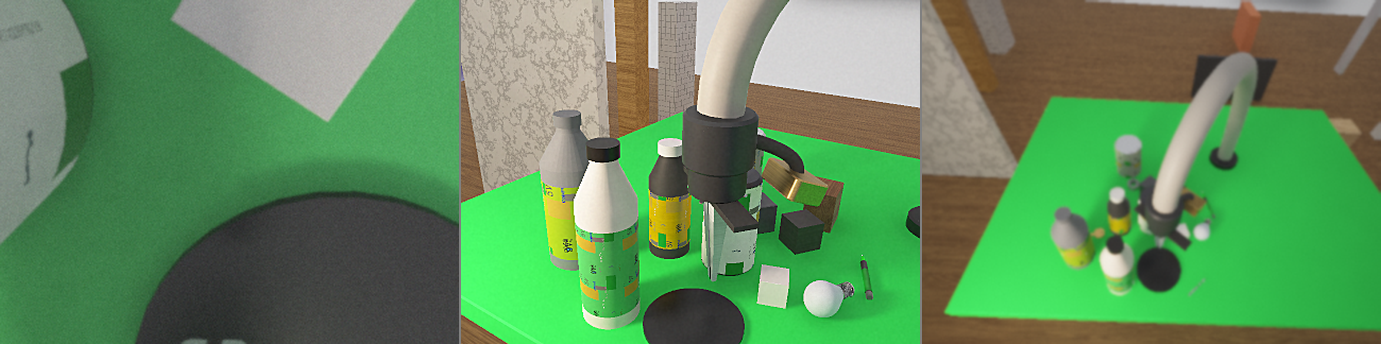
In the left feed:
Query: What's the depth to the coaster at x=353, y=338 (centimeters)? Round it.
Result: 14 cm
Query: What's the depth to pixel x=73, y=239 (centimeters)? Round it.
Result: 15 cm
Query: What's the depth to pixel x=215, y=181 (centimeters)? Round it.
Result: 14 cm
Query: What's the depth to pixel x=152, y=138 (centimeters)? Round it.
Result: 13 cm
